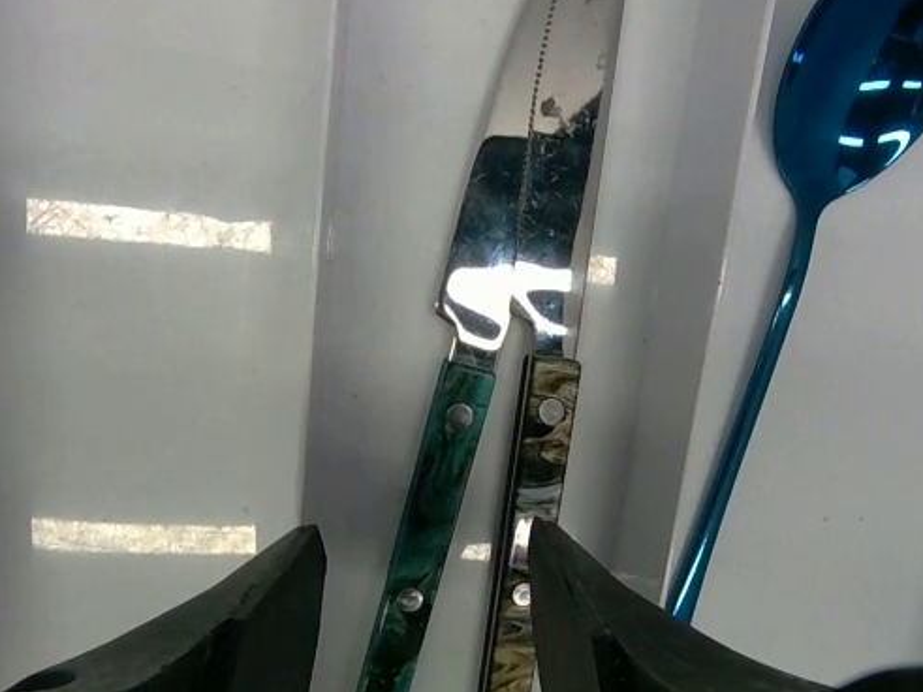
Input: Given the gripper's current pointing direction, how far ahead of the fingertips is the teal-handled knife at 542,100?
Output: The fingertips would draw level with the teal-handled knife at 542,100 after a forward move of 8.2 centimeters.
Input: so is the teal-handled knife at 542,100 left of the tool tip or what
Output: no
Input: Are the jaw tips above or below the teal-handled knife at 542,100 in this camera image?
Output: In the camera image, the jaw tips are below the teal-handled knife at 542,100.
